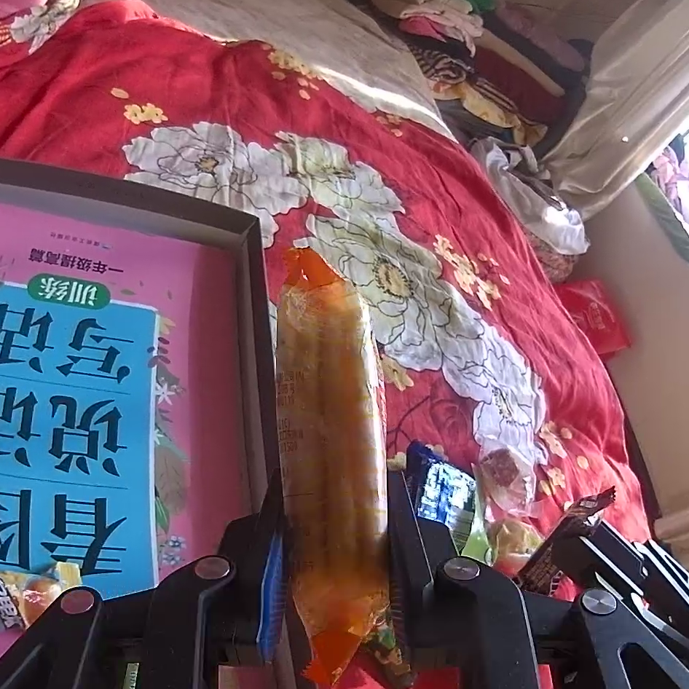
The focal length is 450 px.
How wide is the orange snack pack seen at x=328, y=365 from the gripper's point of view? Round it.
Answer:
2 cm
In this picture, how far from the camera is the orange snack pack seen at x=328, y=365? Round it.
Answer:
11 cm
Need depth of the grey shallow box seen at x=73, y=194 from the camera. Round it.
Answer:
24 cm
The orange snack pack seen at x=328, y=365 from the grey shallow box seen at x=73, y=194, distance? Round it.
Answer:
24 cm
